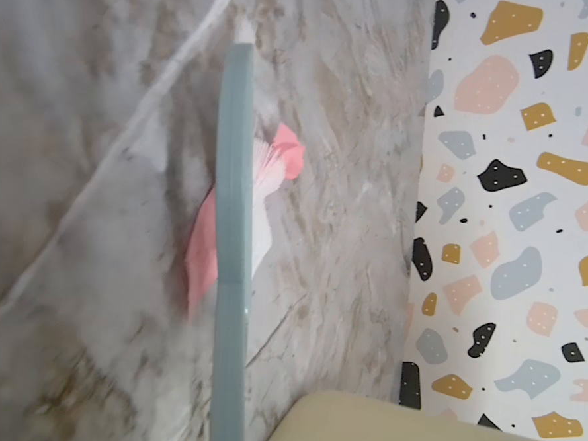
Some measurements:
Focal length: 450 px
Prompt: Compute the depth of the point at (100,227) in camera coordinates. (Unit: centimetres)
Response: 12.9 centimetres or so.

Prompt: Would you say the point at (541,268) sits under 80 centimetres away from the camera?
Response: Yes

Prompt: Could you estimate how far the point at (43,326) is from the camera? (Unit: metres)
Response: The camera is 0.113 metres from the point at (43,326).

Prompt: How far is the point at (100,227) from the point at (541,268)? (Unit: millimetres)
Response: roughly 496 millimetres

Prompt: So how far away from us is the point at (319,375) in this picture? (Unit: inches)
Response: Somewhere near 11.9 inches.

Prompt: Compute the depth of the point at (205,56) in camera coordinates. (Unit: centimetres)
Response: Approximately 16.9 centimetres.

